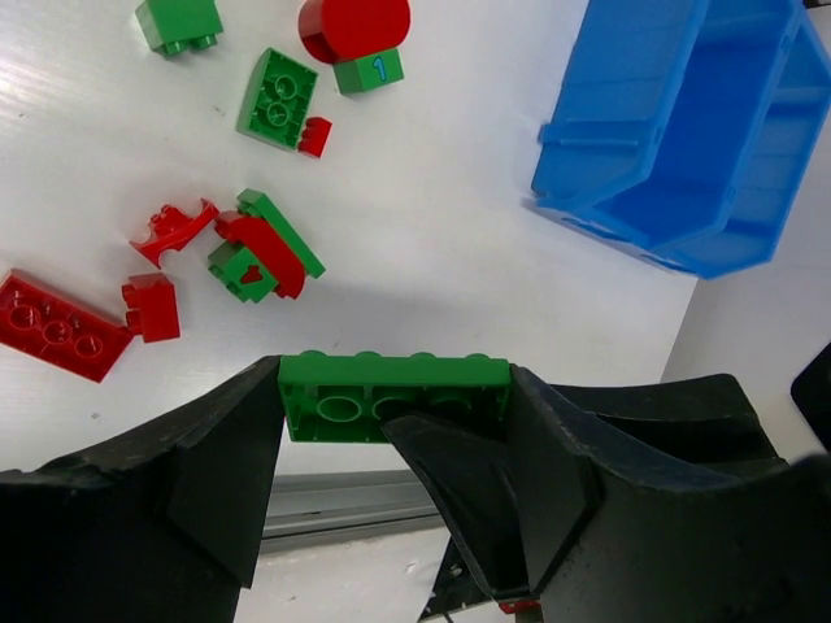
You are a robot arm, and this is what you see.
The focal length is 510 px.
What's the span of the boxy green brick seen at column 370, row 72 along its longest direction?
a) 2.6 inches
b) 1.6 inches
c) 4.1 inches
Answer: b
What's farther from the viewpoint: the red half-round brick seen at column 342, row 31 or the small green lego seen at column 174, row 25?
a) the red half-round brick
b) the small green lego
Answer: a
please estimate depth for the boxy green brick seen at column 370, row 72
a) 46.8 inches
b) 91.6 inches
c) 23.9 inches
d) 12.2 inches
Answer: d
